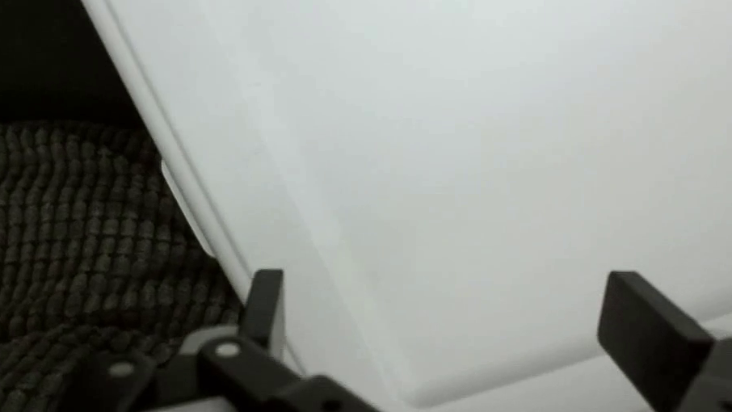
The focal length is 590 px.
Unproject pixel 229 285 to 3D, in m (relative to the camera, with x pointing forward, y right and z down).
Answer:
(0.339, -0.080, 0.046)

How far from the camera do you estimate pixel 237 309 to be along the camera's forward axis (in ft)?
1.09

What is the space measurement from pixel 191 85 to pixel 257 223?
0.242 feet

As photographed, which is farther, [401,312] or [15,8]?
[15,8]

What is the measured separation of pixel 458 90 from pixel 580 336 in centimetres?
14.5

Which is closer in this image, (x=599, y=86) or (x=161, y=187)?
(x=599, y=86)

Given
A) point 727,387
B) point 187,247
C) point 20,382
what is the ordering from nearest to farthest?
1. point 727,387
2. point 20,382
3. point 187,247

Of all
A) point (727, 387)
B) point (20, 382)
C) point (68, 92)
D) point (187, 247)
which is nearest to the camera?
point (727, 387)

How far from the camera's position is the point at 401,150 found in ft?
0.95

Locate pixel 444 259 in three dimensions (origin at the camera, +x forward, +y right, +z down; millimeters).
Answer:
(305, 40, 28)

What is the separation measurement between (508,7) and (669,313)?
176 millimetres

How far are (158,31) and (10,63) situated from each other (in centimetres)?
22.2

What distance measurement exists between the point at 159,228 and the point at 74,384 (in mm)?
267

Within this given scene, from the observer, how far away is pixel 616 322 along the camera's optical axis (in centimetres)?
15.4

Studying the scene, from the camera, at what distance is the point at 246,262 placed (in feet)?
1.00

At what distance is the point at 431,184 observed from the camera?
294 mm

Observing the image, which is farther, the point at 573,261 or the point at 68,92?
the point at 68,92

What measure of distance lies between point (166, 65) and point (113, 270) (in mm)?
132

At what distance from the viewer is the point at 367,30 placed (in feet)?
0.89

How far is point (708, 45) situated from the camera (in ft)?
0.91

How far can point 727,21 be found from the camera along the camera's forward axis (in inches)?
10.77

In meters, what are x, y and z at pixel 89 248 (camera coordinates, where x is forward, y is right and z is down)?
(0.342, -0.164, 0.025)

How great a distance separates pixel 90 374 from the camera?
10.2 centimetres
